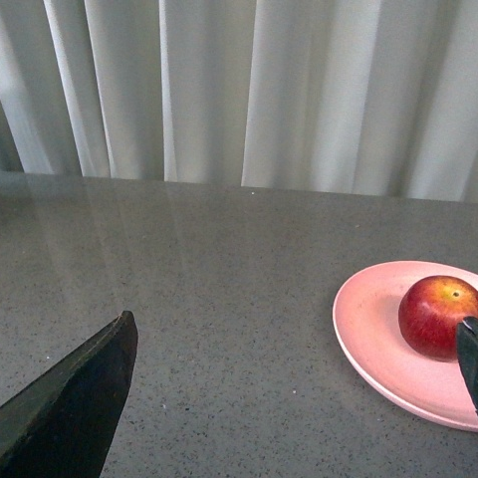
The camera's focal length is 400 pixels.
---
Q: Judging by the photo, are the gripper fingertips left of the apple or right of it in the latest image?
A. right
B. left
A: B
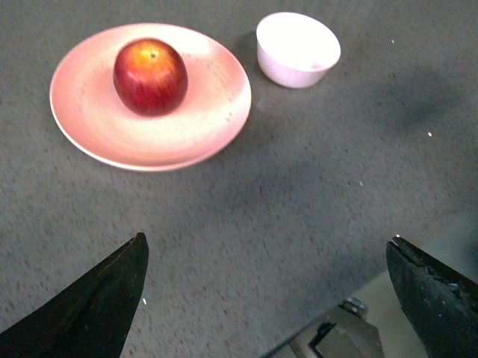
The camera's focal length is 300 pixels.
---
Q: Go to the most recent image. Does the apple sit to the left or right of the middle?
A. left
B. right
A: A
